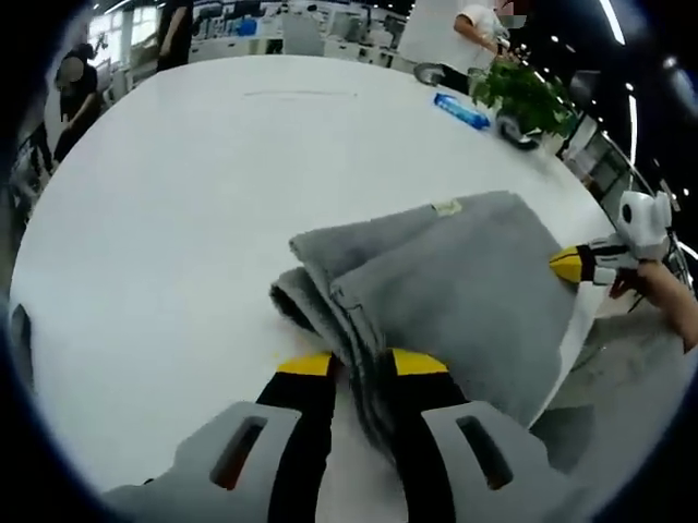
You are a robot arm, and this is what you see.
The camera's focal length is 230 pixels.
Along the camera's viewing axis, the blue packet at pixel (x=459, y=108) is 20.1 inches out.
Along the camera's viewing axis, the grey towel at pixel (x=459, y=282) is 5.8 inches out.
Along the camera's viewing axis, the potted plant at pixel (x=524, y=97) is 16.8 inches out.
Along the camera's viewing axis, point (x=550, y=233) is 10.2 inches out.
